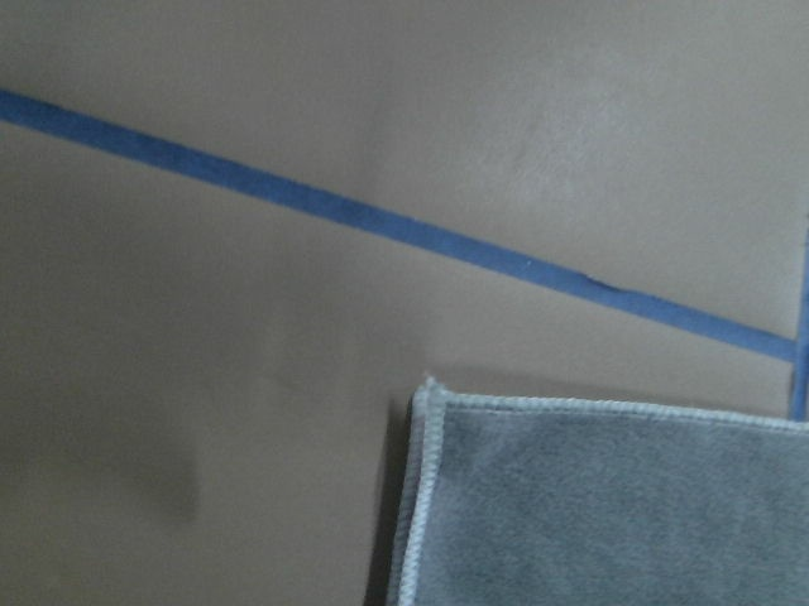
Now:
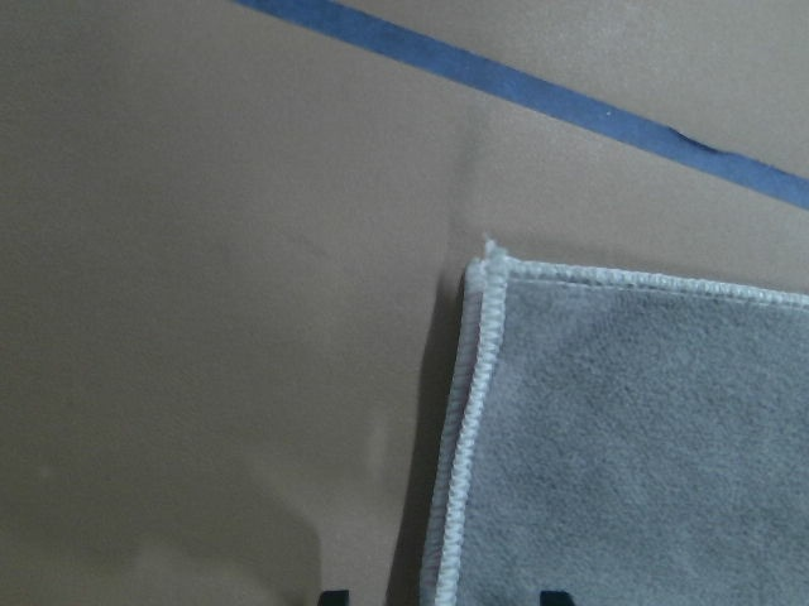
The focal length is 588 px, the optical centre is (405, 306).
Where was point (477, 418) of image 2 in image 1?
[422, 526]
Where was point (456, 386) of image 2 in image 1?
[406, 497]
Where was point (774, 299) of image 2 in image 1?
[671, 414]
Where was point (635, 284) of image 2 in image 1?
[551, 408]
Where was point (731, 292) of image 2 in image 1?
[634, 409]
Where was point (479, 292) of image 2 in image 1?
[423, 417]
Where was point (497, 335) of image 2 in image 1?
[437, 456]
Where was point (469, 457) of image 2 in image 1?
[416, 560]
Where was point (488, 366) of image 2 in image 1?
[430, 483]
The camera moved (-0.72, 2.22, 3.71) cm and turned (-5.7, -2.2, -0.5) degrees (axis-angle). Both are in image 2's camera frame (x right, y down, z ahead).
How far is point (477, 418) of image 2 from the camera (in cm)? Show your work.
Match in image 1: (422, 526)
Lens distortion: small
Corrected for the turn = (422, 526) rotated by (5.7, 2.2, 0.5) degrees = (442, 462)
Shift in y = 462 - 418 = 44 px
Pixels from centre = 462 - 306 = 156 px
Depth = (focal length × move down - pixels from centre × move ahead) / shift = (588 × 2.22 - 156 × 3.71) / 44 = (1305.36 - 578.76) / 44 = 726.6 / 44 = 16.5 cm
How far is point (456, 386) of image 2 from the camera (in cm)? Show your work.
Match in image 1: (406, 497)
Lens distortion: small
Corrected for the turn = (406, 497) rotated by (5.7, 2.2, 0.5) degrees = (427, 434)
Shift in y = 434 - 386 = 48 px
Pixels from centre = 434 - 306 = 128 px
Depth = (focal length × move down - pixels from centre × move ahead) / shift = (588 × 2.22 - 128 × 3.71) / 48 = (1305.36 - 474.88) / 48 = 830.48 / 48 = 17.3 cm
